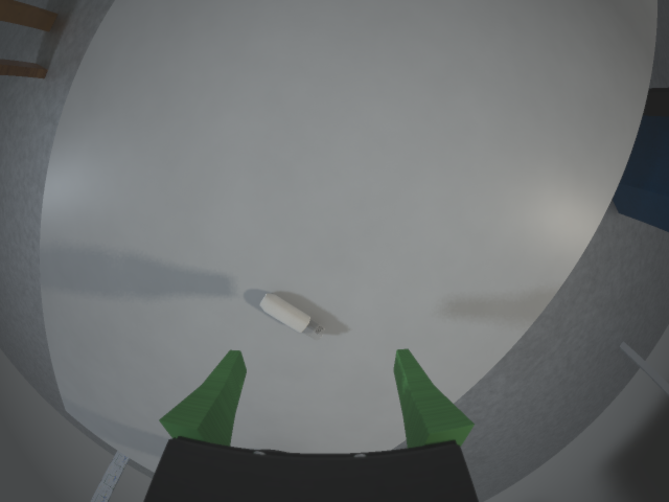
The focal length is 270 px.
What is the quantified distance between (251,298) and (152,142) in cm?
14.8

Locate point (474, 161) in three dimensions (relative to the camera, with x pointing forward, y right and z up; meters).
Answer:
(0.172, 0.101, 0.065)

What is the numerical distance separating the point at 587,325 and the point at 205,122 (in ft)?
7.728

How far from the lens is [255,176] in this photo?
6.93 inches

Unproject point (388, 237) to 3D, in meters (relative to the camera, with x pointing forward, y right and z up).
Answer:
(0.191, 0.038, 0.009)

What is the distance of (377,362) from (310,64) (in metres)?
0.244

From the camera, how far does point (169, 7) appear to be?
0.126 metres

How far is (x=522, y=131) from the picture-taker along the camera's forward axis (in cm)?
16.2

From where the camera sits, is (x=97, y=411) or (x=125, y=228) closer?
(x=125, y=228)

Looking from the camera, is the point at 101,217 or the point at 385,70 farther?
the point at 101,217

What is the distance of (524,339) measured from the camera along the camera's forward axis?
131.5 centimetres

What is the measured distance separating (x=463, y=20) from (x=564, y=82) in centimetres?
10.8

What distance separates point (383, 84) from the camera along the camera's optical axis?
155 mm

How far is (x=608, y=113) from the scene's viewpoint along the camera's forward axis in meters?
0.146

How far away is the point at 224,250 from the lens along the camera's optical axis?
0.194 meters

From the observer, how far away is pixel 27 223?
1.049 m

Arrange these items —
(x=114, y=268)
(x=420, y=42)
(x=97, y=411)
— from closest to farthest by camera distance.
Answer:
(x=420, y=42) → (x=114, y=268) → (x=97, y=411)
